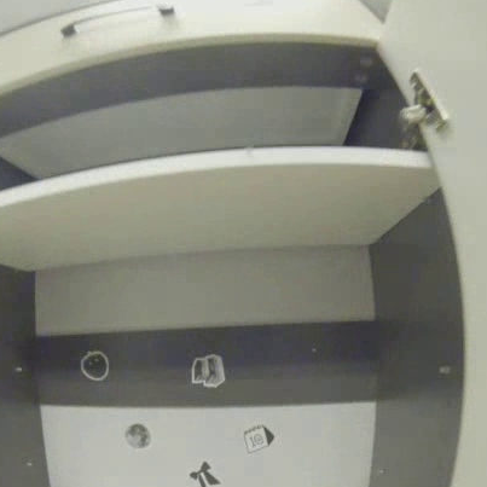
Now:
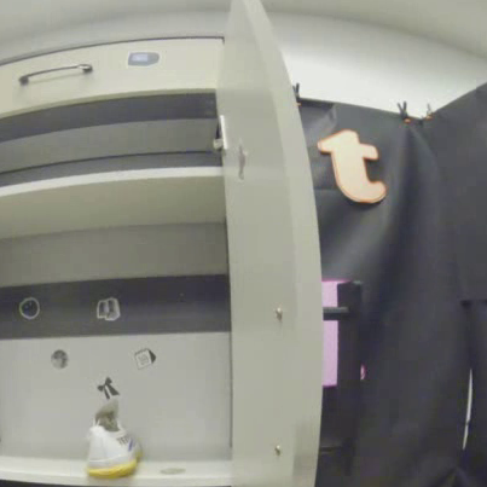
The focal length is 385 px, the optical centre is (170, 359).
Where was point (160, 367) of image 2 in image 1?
[279, 451]
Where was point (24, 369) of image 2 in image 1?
[90, 447]
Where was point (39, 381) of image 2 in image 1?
[110, 464]
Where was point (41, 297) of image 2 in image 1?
[112, 351]
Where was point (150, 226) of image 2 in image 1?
[267, 248]
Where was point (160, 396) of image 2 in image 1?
out of view
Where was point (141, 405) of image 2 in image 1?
out of view
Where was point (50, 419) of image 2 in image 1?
out of view
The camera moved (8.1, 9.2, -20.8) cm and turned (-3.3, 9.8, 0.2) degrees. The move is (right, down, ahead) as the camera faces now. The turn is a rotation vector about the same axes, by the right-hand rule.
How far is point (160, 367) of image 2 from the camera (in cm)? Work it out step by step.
Same point in image 1: (279, 451)
Lens distortion: too large to triangulate
Depth ~ 71.1 cm
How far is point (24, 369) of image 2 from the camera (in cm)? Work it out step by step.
Same point in image 1: (90, 447)
Lens distortion: too large to triangulate
Depth ~ 72.4 cm
